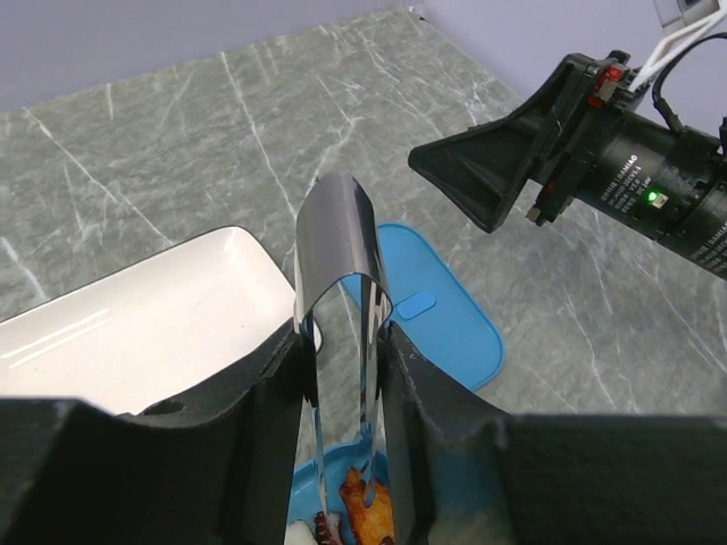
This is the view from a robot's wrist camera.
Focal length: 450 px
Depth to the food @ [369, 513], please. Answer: I'd estimate 30.8cm.
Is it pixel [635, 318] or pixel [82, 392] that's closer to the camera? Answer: The nearer one is pixel [82, 392].
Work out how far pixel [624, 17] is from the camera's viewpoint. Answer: 53.7cm or so.
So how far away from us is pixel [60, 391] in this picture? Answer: The camera is 33.1cm from pixel [60, 391].
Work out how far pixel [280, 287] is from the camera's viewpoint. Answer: 38.8cm from the camera.
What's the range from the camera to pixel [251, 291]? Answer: Somewhere near 39.2cm.
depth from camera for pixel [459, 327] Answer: Depth: 41.9cm.
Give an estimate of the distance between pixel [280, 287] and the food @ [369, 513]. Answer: roughly 19.1cm
